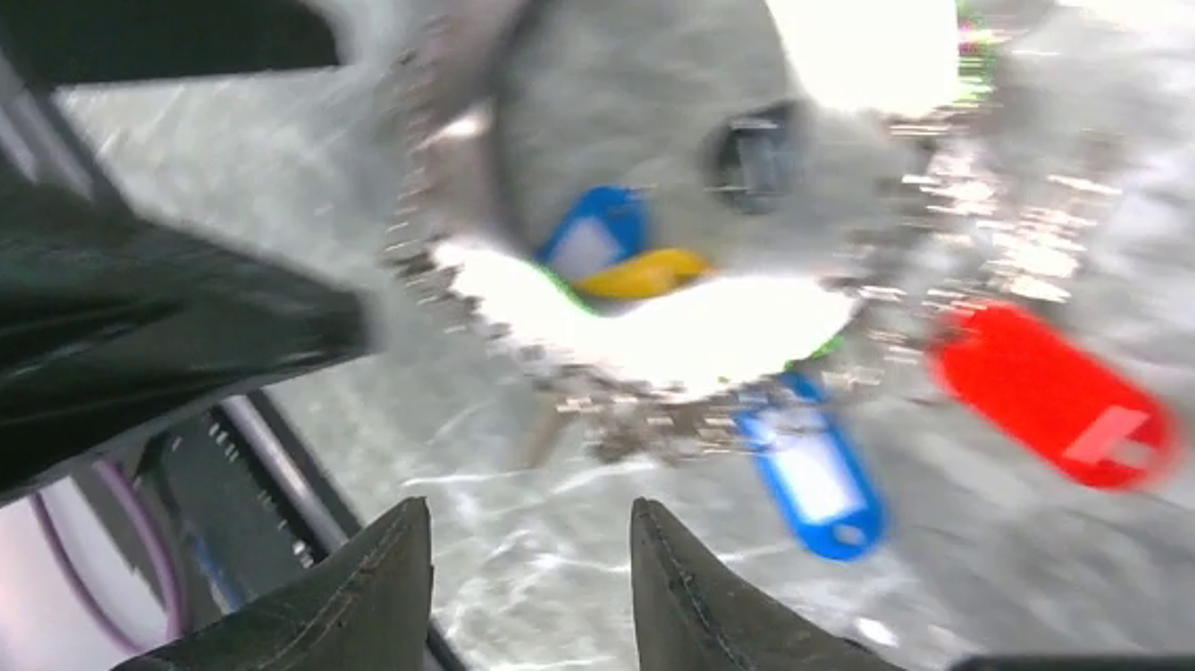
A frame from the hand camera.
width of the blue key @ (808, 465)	2.2 centimeters
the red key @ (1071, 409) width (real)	2.1 centimeters
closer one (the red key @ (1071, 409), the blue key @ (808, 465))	the red key
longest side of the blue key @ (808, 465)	4.1 centimeters
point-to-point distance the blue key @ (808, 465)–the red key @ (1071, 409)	5.8 centimeters
